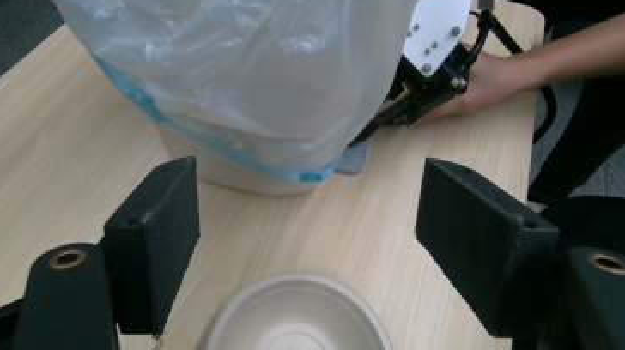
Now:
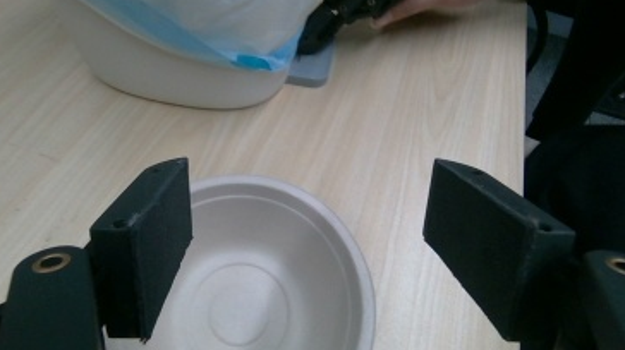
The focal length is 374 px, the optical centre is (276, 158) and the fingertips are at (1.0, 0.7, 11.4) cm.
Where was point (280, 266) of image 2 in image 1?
[323, 334]
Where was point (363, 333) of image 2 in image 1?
out of view
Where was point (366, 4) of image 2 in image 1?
[399, 119]
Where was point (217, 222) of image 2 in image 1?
[278, 304]
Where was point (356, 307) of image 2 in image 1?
out of view
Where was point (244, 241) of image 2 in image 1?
[296, 315]
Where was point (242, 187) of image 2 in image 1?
[292, 282]
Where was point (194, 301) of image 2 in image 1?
out of view
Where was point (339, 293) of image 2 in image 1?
out of view
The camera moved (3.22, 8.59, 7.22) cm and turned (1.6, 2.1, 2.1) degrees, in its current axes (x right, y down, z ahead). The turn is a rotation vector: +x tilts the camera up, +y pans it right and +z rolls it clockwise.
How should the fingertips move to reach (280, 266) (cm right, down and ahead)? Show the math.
In image 1: (323, 334)
Lens distortion: small
Without the rotation = (323, 334) rotated by (-1.6, -2.1, -2.1) degrees = (316, 345)
Shift in y = 345 − 266 = 79 px
Pixels from centre = 345 − 158 = 187 px
Depth = (focal length × move down − pixels from centre × move ahead) ÷ shift = (374 × 8.59 − 187 × 7.22) ÷ 79 = (3212.66 − 1350.14) ÷ 79 = 1862.52 ÷ 79 = 23.6 cm
Right of the camera = (x − centre x) × depth ÷ focal length = (280 − 276) × 23.6 ÷ 374 = 0.3 cm
Down from the camera = (y − centre y) × depth ÷ focal length = (266 − 158) × 23.6 ÷ 374 = 6.8 cm
Offset = (right, down, depth) − fingertips = (0.3, 6.8, 23.6) − (1.0, 0.7, 11.4) = (-0.7, 6.1, 12.2) cm
Between the fingers? no
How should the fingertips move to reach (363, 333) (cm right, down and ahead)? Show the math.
In image 1: out of view, so can't triangulate
Depth ≈ 16.9 cm
Right of the camera = (x − centre x) × depth ÷ focal length = (363 − 276) × 16.9 ÷ 374 = 3.9 cm
Down from the camera = (y − centre y) × depth ÷ focal length = (333 − 158) × 16.9 ÷ 374 = 7.9 cm
Offset = (right, down, depth) − fingertips = (3.9, 7.9, 16.9) − (1.0, 0.7, 11.4) = (2.9, 7.2, 5.5) cm
Between the fingers? no
